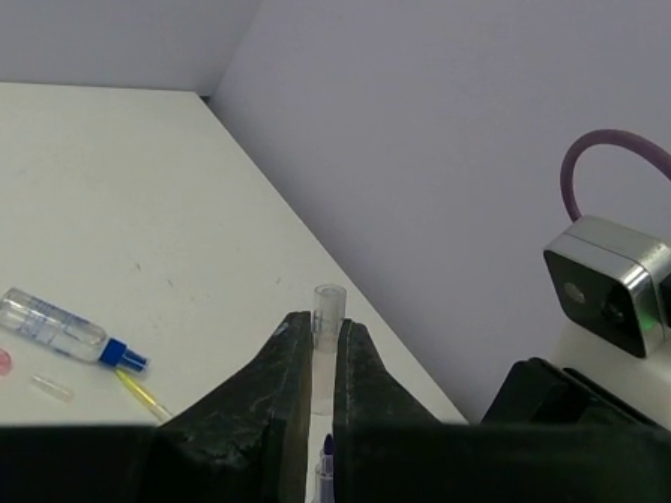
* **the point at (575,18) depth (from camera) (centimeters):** 64
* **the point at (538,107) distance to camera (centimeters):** 68
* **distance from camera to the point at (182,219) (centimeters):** 72
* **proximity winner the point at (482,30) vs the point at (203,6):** point at (482,30)
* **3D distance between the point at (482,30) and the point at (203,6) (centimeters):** 38
